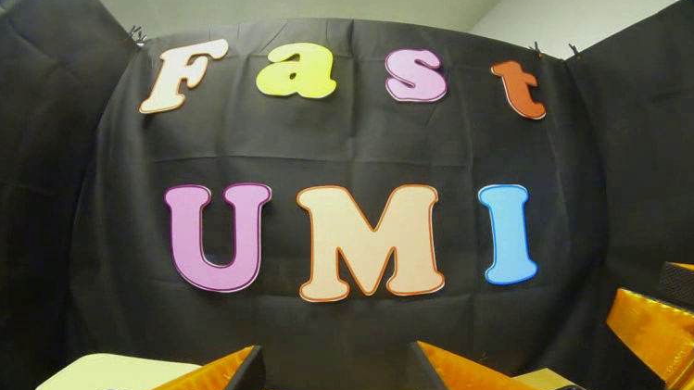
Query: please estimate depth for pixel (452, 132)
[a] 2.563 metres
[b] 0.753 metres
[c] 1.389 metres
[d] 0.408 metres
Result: [b]
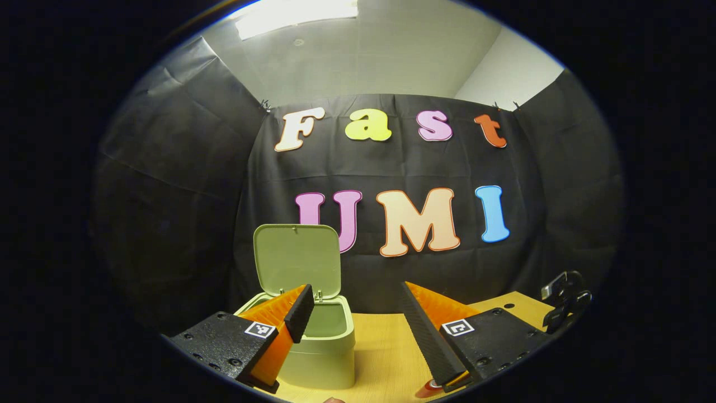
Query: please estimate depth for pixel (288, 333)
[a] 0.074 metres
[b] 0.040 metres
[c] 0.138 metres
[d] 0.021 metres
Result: [a]
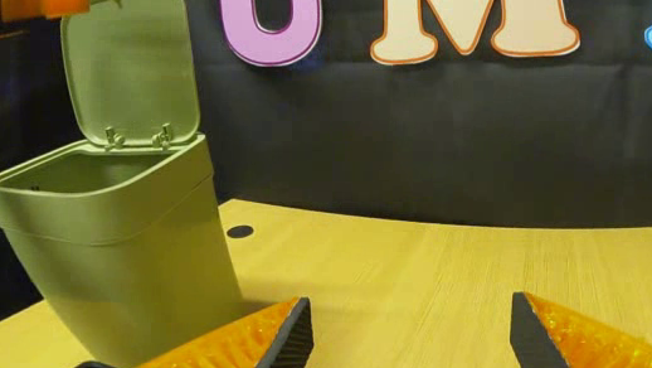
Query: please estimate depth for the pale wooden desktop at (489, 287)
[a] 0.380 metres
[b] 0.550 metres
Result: [b]
